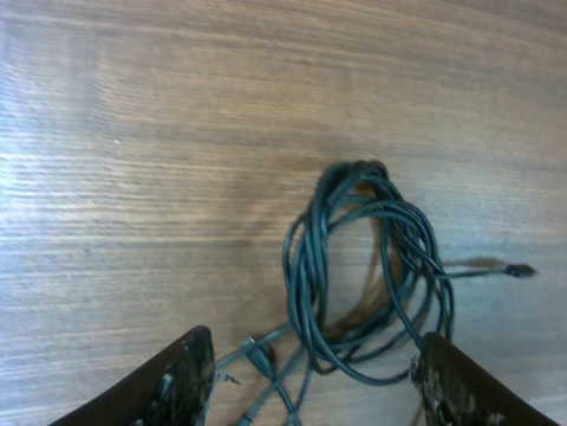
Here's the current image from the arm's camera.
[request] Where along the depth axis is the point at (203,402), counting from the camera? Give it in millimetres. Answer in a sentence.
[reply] The point at (203,402) lies at roughly 91 millimetres from the camera.
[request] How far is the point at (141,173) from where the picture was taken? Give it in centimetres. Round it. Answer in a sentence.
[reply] Looking through the camera, the point at (141,173) is about 20 centimetres away.
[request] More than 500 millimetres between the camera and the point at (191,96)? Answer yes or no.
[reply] No.
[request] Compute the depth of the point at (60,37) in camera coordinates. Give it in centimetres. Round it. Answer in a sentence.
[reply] The point at (60,37) lies at roughly 19 centimetres from the camera.
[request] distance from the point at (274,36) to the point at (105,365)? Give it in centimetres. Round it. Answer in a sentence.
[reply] The Euclidean distance from the point at (274,36) to the point at (105,365) measures 19 centimetres.
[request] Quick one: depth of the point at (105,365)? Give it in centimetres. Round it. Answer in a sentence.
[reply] In this image, the depth of the point at (105,365) is roughly 20 centimetres.
